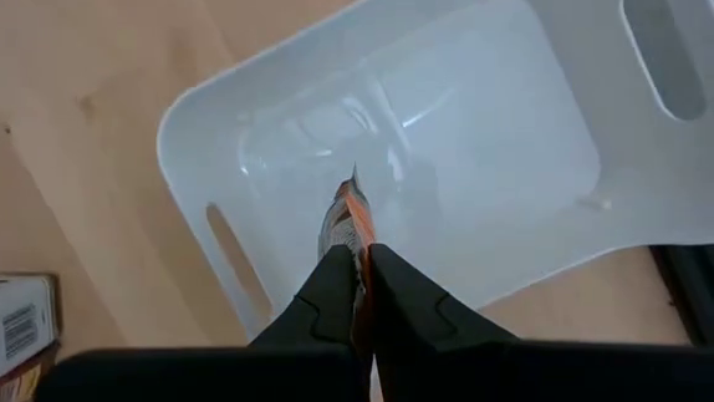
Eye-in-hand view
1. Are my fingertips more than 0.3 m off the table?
No.
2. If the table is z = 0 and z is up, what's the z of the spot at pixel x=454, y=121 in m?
0.000
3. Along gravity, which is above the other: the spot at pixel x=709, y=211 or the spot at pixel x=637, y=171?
spot at pixel x=709, y=211
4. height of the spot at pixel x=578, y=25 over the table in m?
0.028
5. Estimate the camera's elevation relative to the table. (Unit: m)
0.223
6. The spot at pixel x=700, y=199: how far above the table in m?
0.066
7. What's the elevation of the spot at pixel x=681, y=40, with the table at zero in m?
0.065
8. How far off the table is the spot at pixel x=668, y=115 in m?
0.053
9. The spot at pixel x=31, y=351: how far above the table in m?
0.021
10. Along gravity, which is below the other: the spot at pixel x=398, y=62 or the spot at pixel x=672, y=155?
spot at pixel x=398, y=62
